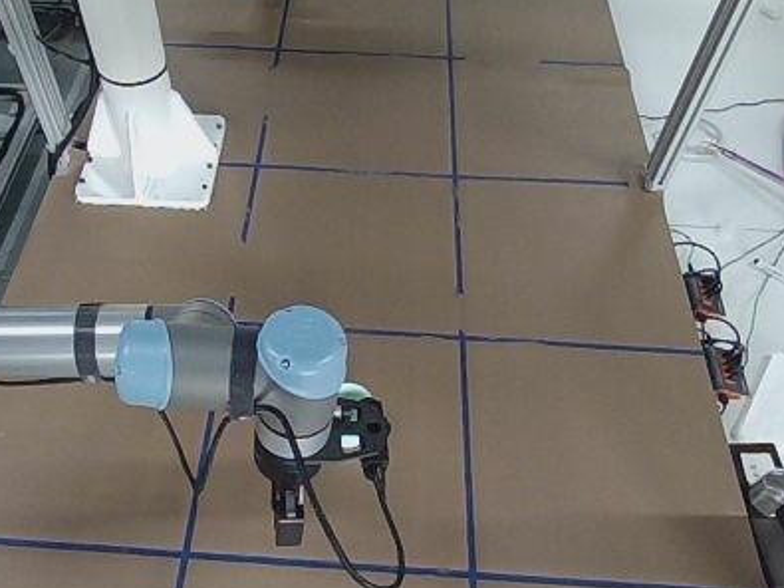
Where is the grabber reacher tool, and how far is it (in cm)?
(761, 167), 164.2 cm
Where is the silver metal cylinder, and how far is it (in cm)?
(773, 489), 109.9 cm
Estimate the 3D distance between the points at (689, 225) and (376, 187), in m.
0.672
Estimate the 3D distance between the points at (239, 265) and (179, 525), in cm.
50.0
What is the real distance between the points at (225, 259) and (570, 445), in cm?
67.7
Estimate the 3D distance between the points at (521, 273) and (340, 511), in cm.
56.6
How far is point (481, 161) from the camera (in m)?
1.501
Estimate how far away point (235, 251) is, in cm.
135.1
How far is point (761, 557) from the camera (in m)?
1.039
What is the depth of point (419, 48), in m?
1.726
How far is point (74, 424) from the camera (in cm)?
114.8
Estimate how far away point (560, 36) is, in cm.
176.6
